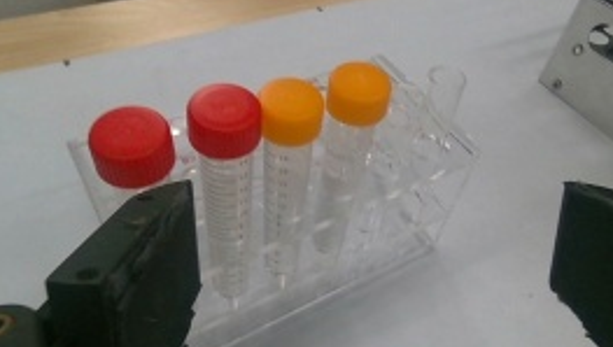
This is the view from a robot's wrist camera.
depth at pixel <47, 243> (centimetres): 26
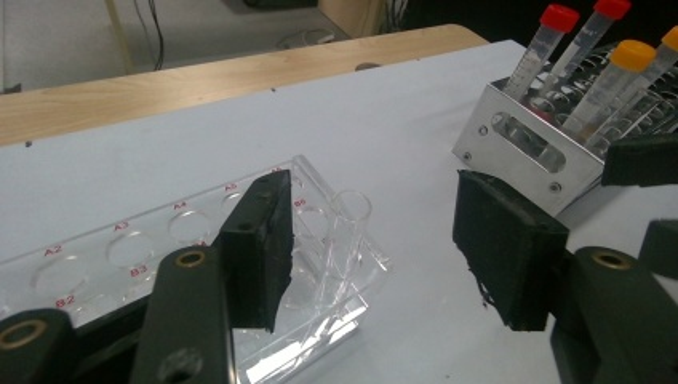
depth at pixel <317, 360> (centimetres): 19
